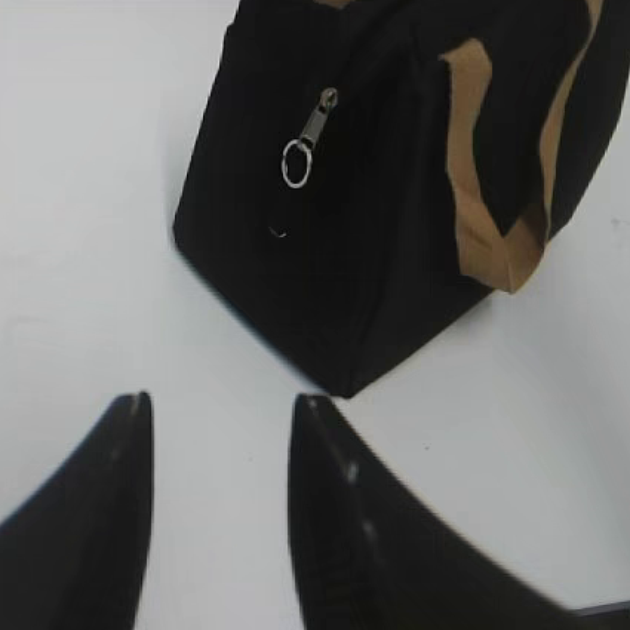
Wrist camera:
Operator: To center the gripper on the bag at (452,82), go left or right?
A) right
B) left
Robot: A) right
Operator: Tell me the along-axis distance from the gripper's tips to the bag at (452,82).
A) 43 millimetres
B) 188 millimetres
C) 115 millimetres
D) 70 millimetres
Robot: B) 188 millimetres
